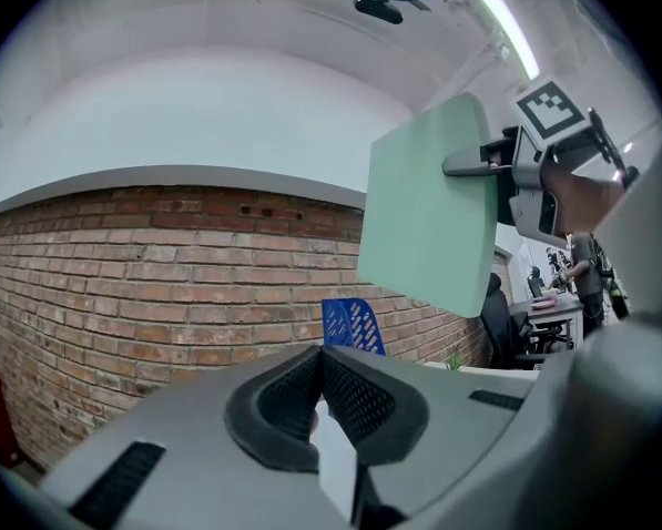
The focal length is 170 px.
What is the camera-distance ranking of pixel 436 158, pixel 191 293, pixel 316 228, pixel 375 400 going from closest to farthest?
pixel 375 400
pixel 436 158
pixel 191 293
pixel 316 228

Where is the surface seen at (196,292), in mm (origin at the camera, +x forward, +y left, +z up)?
(385, 373, -76)

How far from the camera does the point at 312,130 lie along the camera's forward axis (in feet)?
1.788

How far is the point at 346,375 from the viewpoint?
80 mm

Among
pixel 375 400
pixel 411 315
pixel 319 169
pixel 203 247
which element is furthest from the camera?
pixel 411 315

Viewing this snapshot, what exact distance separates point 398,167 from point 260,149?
0.419 meters

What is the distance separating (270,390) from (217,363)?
1.507 ft

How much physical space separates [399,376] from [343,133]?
83.5cm

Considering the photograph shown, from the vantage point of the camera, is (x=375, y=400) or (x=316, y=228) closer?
(x=375, y=400)

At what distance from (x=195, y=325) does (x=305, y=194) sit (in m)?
0.532

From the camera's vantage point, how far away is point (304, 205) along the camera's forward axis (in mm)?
607

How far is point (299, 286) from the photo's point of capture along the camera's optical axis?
0.519 m

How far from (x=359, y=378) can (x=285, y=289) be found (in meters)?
0.453

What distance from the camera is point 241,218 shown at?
49.5 cm

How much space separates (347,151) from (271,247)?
0.482 metres

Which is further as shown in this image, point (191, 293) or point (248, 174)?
point (248, 174)

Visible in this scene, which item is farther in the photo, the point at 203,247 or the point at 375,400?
the point at 203,247

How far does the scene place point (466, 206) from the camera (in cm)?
17.3

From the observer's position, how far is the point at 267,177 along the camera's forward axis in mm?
450

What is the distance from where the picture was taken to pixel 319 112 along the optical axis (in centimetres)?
60.6

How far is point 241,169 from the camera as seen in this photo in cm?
39.7

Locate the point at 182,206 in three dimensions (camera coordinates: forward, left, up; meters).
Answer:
(0.416, 0.482, 0.192)

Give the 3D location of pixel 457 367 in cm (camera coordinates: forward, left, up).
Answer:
(37.8, -36.9, -29.5)
